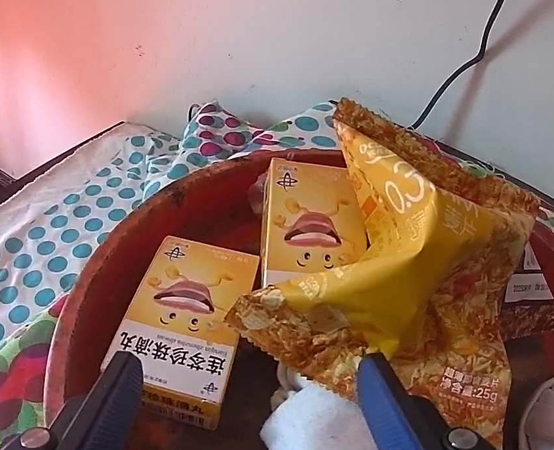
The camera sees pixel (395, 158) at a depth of 6in.
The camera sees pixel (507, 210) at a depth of 6in.
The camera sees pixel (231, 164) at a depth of 10in.
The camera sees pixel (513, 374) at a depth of 8in.
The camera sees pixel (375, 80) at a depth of 18in.
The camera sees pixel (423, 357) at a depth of 6in.
